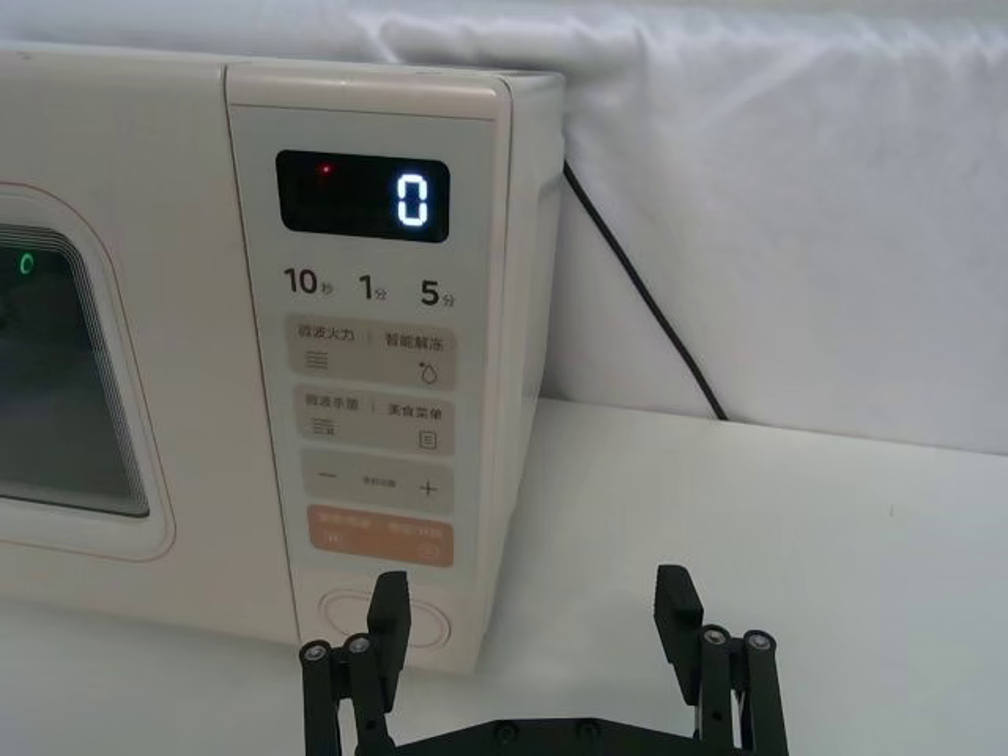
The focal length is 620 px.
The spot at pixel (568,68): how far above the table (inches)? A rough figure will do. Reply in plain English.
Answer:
Measured up from the table, the spot at pixel (568,68) is at 10in.
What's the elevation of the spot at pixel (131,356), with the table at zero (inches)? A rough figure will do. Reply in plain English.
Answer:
Relative to the table, the height of the spot at pixel (131,356) is 6in.
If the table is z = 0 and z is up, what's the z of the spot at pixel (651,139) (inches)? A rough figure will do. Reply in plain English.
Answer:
Relative to the table, the height of the spot at pixel (651,139) is 8in.
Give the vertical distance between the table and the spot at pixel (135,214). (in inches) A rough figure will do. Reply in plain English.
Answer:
Relative to the table, the height of the spot at pixel (135,214) is 8in.
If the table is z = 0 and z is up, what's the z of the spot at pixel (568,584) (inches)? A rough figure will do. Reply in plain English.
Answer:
The spot at pixel (568,584) is 0in above the table.
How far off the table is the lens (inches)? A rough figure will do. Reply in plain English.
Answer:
The camera is 10in above the table.
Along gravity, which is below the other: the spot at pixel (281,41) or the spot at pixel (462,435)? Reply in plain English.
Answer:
The one that's lower is the spot at pixel (462,435).
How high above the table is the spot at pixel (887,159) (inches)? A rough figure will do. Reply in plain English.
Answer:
Measured up from the table, the spot at pixel (887,159) is at 9in.
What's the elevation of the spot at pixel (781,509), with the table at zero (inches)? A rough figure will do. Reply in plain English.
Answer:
Relative to the table, the height of the spot at pixel (781,509) is 0in.
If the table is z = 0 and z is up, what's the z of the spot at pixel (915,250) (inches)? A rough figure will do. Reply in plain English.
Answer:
Measured up from the table, the spot at pixel (915,250) is at 6in.
